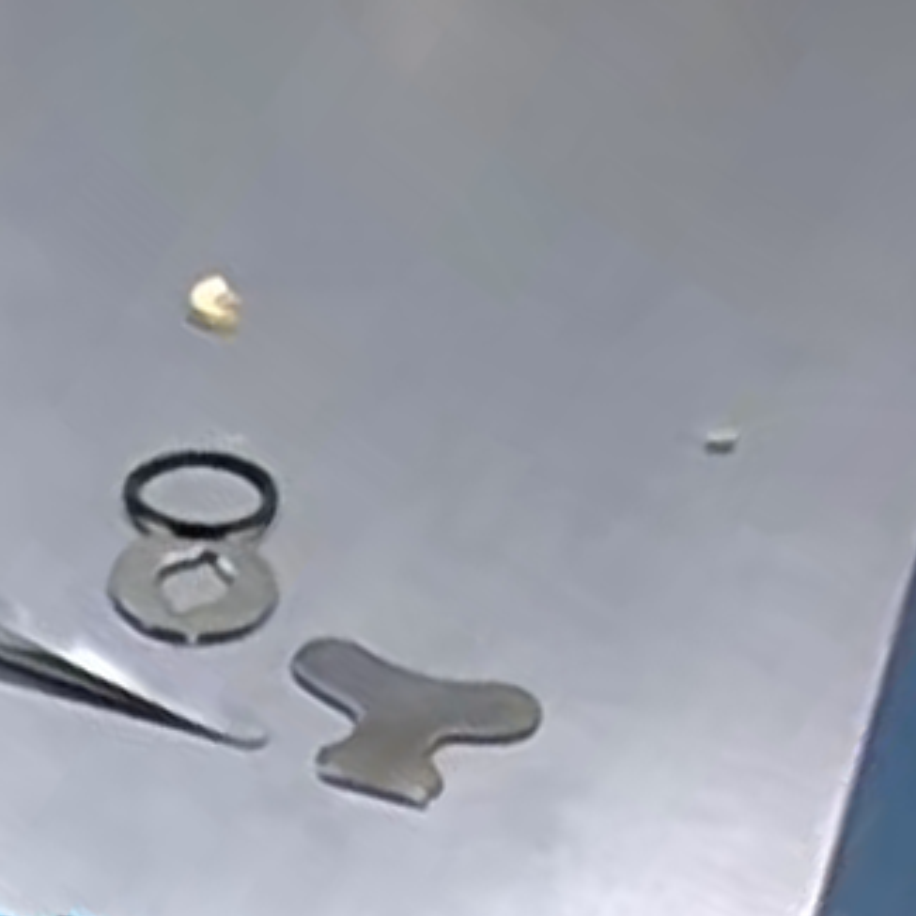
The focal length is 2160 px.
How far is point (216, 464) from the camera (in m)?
0.586
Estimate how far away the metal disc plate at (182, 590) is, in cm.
55.8
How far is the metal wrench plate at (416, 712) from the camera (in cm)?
52.4
